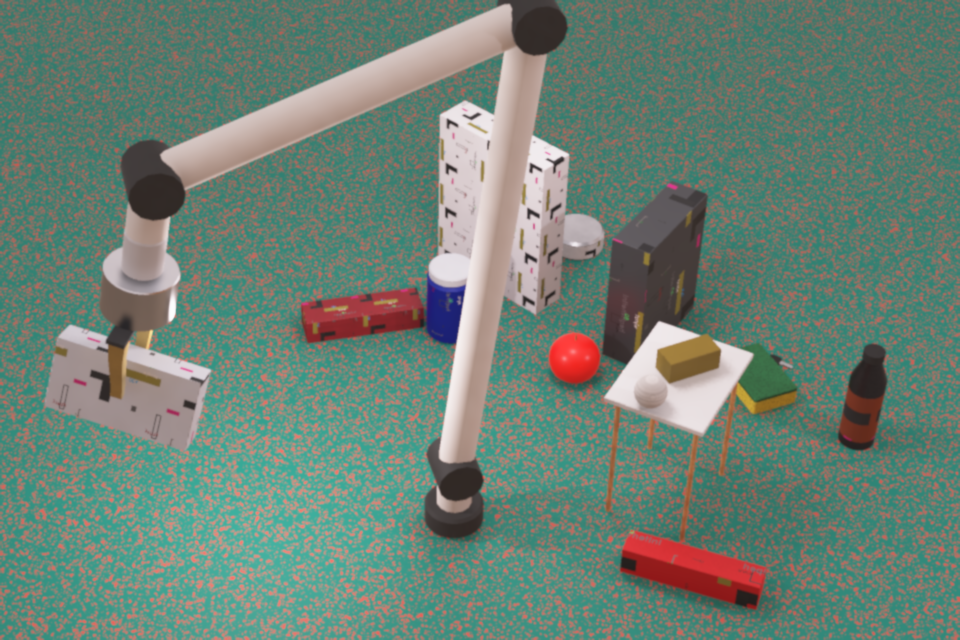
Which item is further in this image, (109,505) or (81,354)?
(109,505)

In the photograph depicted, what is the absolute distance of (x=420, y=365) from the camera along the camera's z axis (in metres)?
2.637

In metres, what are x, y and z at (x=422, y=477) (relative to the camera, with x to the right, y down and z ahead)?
(-0.079, 0.216, 2.457)

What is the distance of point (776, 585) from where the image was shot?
232.0 cm

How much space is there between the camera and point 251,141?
1.893 metres

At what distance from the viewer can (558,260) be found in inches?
106.74

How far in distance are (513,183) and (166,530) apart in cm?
70.6

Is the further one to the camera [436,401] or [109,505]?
[436,401]

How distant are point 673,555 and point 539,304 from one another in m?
0.561

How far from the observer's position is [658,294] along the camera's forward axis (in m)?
2.599

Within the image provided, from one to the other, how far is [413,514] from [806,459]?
55.8 cm

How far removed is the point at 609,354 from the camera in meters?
2.658

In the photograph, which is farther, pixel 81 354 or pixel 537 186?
pixel 537 186

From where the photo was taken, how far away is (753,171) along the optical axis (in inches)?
119.93

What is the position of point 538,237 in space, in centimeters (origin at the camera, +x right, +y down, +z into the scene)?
(8.6, -12.2, 264.3)

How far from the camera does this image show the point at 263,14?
3.410m

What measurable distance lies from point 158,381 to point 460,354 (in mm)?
373
